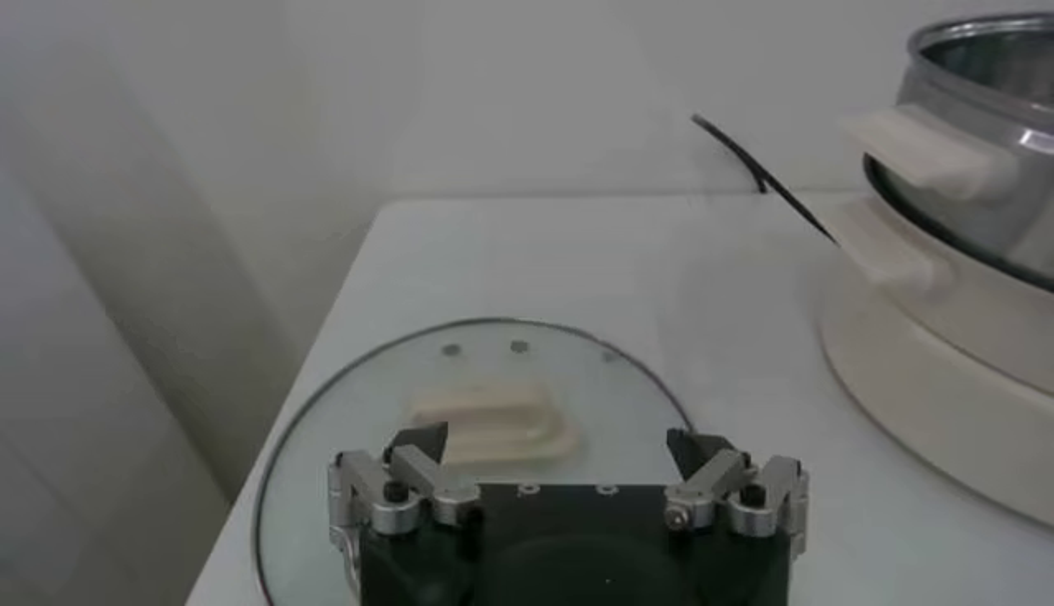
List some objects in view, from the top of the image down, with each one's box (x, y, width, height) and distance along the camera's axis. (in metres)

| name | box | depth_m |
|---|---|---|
| white electric cooking pot | [805, 13, 249, 511] | 0.306 |
| stainless steel steamer pot | [846, 13, 208, 275] | 0.259 |
| black power cord | [692, 114, 143, 128] | 0.587 |
| glass pot lid | [252, 318, 438, 288] | 0.373 |

